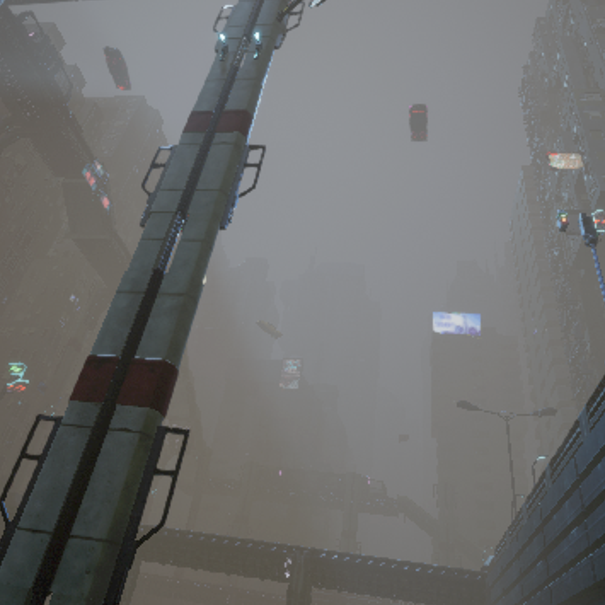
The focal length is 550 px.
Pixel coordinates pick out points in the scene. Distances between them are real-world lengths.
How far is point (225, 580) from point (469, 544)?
1402 inches

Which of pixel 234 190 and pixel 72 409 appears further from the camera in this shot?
pixel 234 190

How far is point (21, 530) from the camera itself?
37.1 ft

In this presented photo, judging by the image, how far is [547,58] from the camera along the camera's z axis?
72411 millimetres

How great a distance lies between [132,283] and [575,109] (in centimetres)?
5616

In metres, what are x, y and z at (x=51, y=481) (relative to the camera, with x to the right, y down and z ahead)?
(-5.08, 3.47, 11.73)

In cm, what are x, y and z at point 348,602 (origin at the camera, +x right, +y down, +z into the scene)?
(551, 3508, 7226)

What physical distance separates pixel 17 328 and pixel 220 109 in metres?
62.5

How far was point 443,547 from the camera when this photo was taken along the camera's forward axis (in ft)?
275

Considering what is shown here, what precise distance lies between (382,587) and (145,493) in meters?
34.7

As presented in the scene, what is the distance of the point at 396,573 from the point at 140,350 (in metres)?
34.7

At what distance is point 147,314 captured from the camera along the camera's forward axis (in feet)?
44.4

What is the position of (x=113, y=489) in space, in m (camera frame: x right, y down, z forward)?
(-3.74, 3.55, 11.46)

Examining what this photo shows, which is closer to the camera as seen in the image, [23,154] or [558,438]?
[23,154]

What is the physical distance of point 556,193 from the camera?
207 feet

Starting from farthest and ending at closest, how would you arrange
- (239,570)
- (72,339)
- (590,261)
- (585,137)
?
(72,339) > (590,261) > (585,137) > (239,570)

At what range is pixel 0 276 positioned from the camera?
59542 millimetres

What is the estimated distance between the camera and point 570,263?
5837 cm

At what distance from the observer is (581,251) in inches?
2188

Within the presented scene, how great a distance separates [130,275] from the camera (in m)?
14.3

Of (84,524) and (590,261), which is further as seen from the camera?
(590,261)

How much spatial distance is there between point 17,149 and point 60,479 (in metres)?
58.9

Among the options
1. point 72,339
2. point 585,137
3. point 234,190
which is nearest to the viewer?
point 234,190
